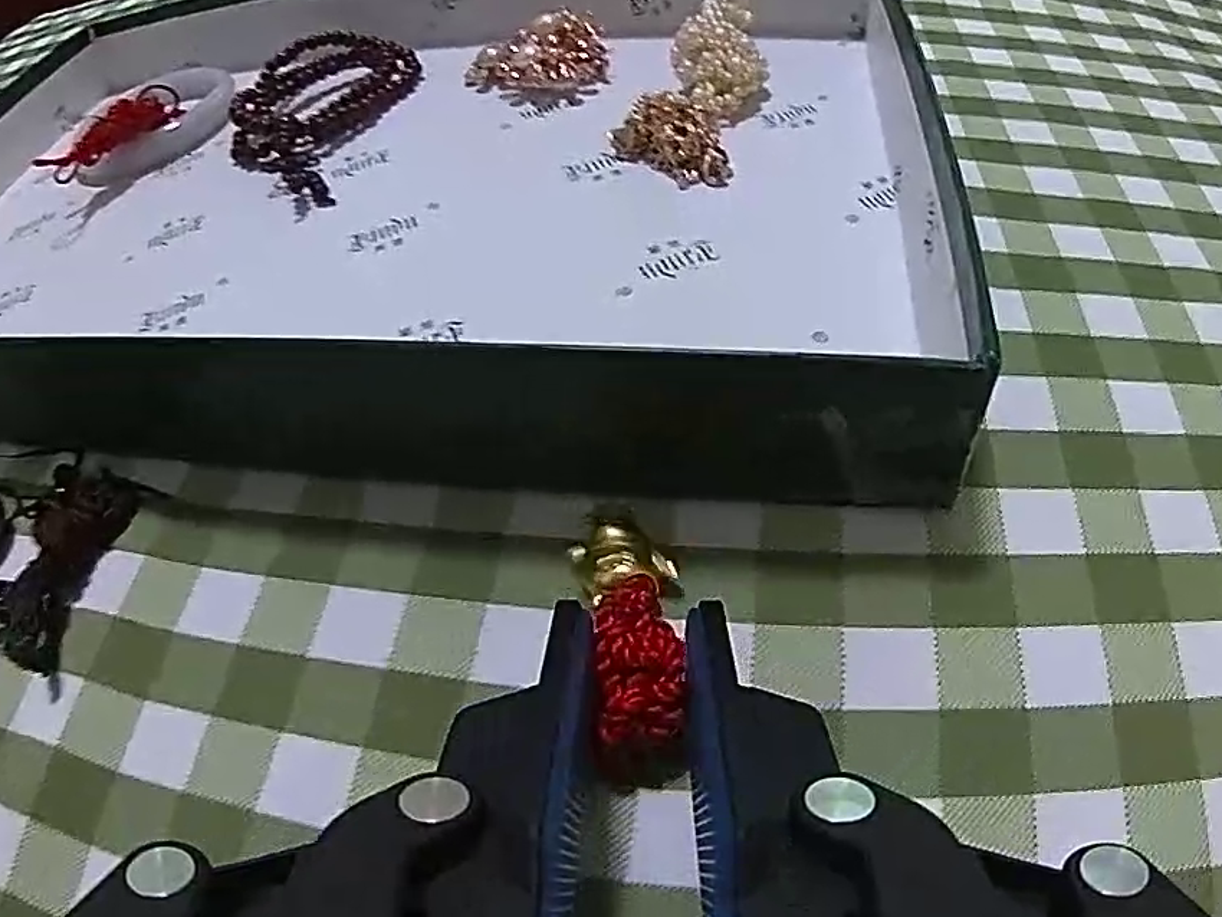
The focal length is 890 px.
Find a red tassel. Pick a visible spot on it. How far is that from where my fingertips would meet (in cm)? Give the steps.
Where the fingertips would meet: at (647, 656), depth: about 12.9 cm
Red tassel: at (636, 648), depth: about 11.5 cm
Forward = object depth - fingertip depth = 11.5 - 12.9 = -1.4 cm
Right of the fingertips: about -0.2 cm
Down from the fingertips: about -0.5 cm
Straight-line distance = sqrt(forward^2 + right^2 + down^2) = sqrt((-1.4)^2 + (-0.2)^2 + (-0.5)^2) = 1.5 cm
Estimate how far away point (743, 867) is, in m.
0.07
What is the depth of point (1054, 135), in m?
0.24
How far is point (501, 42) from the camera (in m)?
0.28
